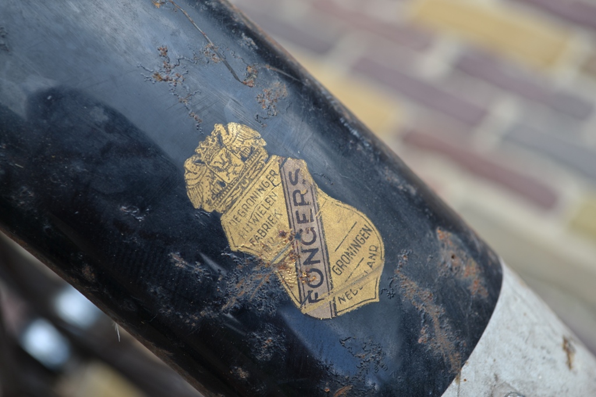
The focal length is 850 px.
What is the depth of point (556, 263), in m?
0.914
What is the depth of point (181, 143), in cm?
38.9
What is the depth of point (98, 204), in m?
0.386
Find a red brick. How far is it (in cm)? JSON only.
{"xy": [485, 168], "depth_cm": 95.6}
